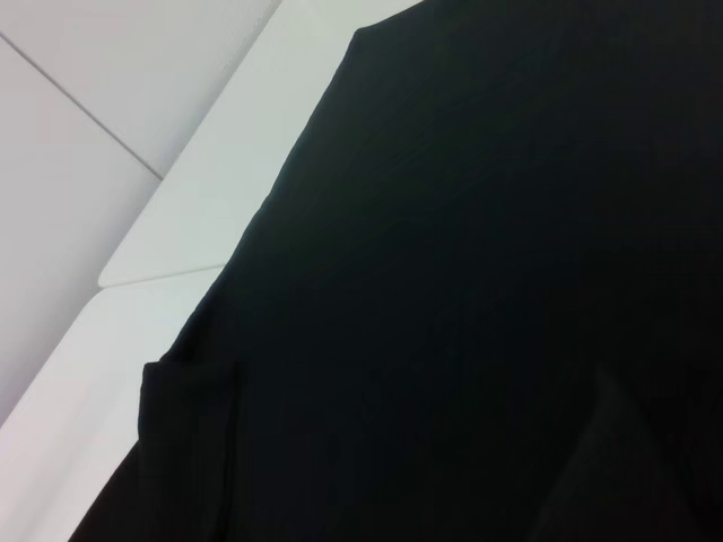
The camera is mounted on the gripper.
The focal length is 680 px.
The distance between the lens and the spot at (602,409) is twenty-eight centimetres.
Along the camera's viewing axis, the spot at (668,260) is thirty-one centimetres out.
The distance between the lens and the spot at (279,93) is seventy-nine centimetres.
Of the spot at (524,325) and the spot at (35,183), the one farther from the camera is the spot at (35,183).
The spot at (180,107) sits ninety-one centimetres from the camera.
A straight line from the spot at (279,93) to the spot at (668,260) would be fifty-seven centimetres long.
